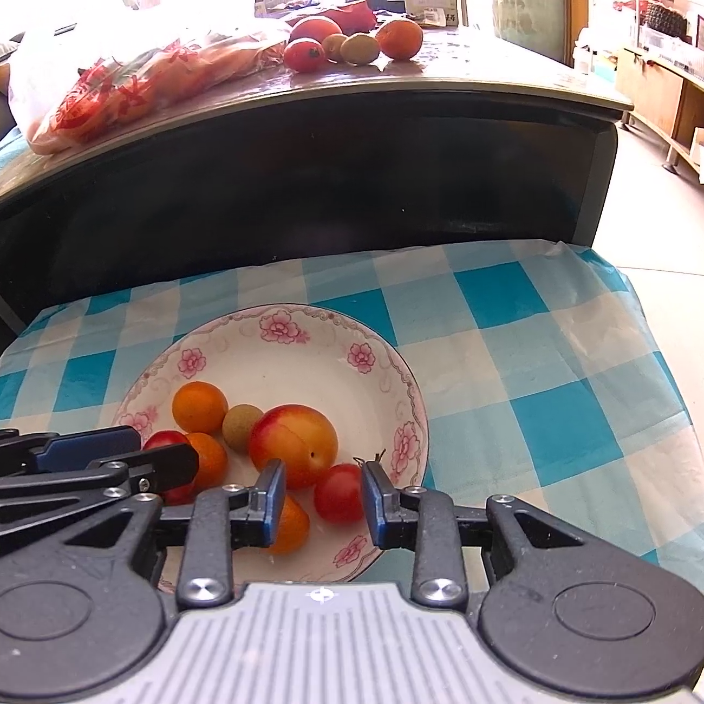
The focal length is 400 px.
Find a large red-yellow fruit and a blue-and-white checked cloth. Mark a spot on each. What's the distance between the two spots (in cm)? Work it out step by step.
Large red-yellow fruit: at (291, 434), depth: about 18.6 cm
Blue-and-white checked cloth: at (553, 402), depth: about 20.9 cm
Offset in the image plane: about 15.1 cm
Depth offset = 20.9 - 18.6 = 2.3 cm
Total distance = sqrt(offset in the image plane^2 + depth offset^2) = sqrt(15.1^2 + 2.3^2) = 15.3 cm
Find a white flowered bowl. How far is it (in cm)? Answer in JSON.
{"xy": [267, 358], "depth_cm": 25.7}
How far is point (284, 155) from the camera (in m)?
0.24
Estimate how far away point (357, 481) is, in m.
0.18
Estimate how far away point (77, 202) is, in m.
0.27
